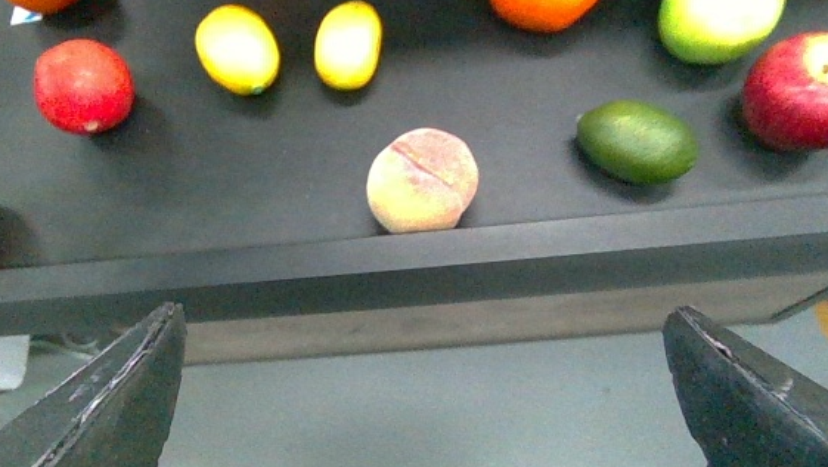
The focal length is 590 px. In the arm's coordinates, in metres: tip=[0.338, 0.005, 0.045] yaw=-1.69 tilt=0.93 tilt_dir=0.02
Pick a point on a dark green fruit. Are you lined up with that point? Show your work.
Dark green fruit: at (636, 142)
Spot straight below the gripper: (460, 409)
Error right in the picture ~ 0.125 m
Error up in the picture ~ 0.169 m
Picture right, in the arm's axes = (cos(yaw), sin(yaw)) = (cos(-1.69), sin(-1.69)) = (-0.119, -0.993)
Picture up, in the arm's axes = (-sin(yaw), cos(yaw)) = (0.993, -0.119)
Move = error right * picture right + error up * picture up = 0.125 * (-0.119, -0.993) + 0.169 * (0.993, -0.119) = (0.153, -0.144) m
Target = tip + move = (0.338, 0.005) + (0.153, -0.144) = (0.491, -0.139) m
Length of the move = sqrt(0.153**2 + (-0.144)**2) = 0.210 m
Lined up (within 0.02 m)? 0.210 >= 0.02, so no
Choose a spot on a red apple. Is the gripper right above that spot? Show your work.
Red apple: at (796, 92)
Spot straight below the gripper: (460, 409)
Error right in the picture ~ 0.226 m
Error up in the picture ~ 0.194 m
Picture right, in the arm's axes = (cos(yaw), sin(yaw)) = (cos(-1.69), sin(-1.69)) = (-0.119, -0.993)
Picture up, in the arm's axes = (-sin(yaw), cos(yaw)) = (0.993, -0.119)
Move = error right * picture right + error up * picture up = 0.226 * (-0.119, -0.993) + 0.194 * (0.993, -0.119) = (0.166, -0.248) m
Target = tip + move = (0.338, 0.005) + (0.166, -0.248) = (0.504, -0.243) m
Length of the move = sqrt(0.166**2 + (-0.248)**2) = 0.298 m
Lined up (within 0.02 m)? 0.298 >= 0.02, so no
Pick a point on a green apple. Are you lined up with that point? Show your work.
Green apple: at (722, 6)
Spot straight below the gripper: (460, 409)
Error right in the picture ~ 0.198 m
Error up in the picture ~ 0.271 m
Picture right, in the arm's axes = (cos(yaw), sin(yaw)) = (cos(-1.69), sin(-1.69)) = (-0.119, -0.993)
Picture up, in the arm's axes = (-sin(yaw), cos(yaw)) = (0.993, -0.119)
Move = error right * picture right + error up * picture up = 0.198 * (-0.119, -0.993) + 0.271 * (0.993, -0.119) = (0.246, -0.229) m
Target = tip + move = (0.338, 0.005) + (0.246, -0.229) = (0.584, -0.224) m
Length of the move = sqrt(0.246**2 + (-0.229)**2) = 0.336 m
Lined up (within 0.02 m)? 0.336 >= 0.02, so no
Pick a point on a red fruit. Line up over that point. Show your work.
Red fruit: at (84, 84)
Spot straight below the gripper: (460, 409)
Error right in the picture ~ -0.279 m
Error up in the picture ~ 0.230 m
Picture right, in the arm's axes = (cos(yaw), sin(yaw)) = (cos(-1.69), sin(-1.69)) = (-0.119, -0.993)
Picture up, in the arm's axes = (-sin(yaw), cos(yaw)) = (0.993, -0.119)
Move = error right * picture right + error up * picture up = -0.279 * (-0.119, -0.993) + 0.230 * (0.993, -0.119) = (0.262, 0.250) m
Target = tip + move = (0.338, 0.005) + (0.262, 0.250) = (0.600, 0.255) m
Length of the move = sqrt(0.262**2 + 0.250**2) = 0.362 m
Lined up already (within 0.02 m)? 0.362 >= 0.02, so no
